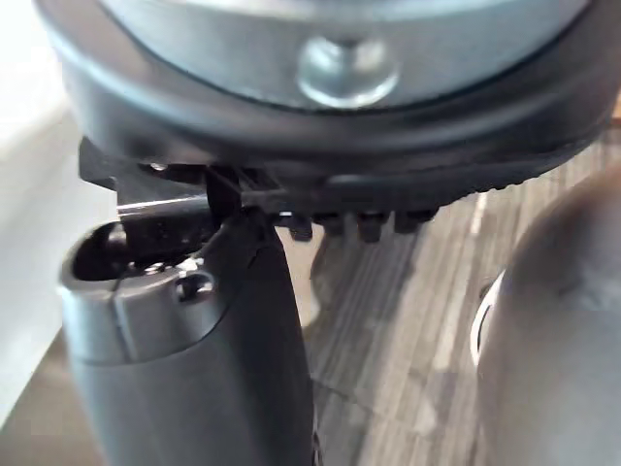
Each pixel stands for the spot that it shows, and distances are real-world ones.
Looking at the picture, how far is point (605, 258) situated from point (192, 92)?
164 mm

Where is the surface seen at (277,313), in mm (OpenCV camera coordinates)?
(-10, 18, 72)

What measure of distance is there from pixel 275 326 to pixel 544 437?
13.9cm

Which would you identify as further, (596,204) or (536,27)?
(596,204)

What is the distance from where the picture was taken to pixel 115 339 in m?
0.050

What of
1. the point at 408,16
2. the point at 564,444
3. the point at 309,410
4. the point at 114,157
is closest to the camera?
the point at 408,16

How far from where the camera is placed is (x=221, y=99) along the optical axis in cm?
4.8

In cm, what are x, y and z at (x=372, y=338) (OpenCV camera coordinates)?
(11.8, 21.5, 62.9)

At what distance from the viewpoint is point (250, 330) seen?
61 millimetres

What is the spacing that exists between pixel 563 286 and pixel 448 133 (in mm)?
128

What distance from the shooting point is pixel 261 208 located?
0.243 ft

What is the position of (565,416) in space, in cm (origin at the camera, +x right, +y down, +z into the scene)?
(10.4, 7.4, 12.1)

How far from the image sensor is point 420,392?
56.6cm

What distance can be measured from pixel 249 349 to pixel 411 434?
0.626 metres

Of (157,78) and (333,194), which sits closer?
(157,78)

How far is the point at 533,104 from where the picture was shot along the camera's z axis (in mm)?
49

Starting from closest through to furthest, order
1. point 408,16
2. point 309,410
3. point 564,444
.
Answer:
point 408,16
point 309,410
point 564,444

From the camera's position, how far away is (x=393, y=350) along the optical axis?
60.8cm

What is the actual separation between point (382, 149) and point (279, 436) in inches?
2.72

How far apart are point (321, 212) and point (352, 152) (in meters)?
0.026

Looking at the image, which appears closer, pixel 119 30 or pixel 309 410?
pixel 119 30

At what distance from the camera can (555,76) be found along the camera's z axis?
47 millimetres

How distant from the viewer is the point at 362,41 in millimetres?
42
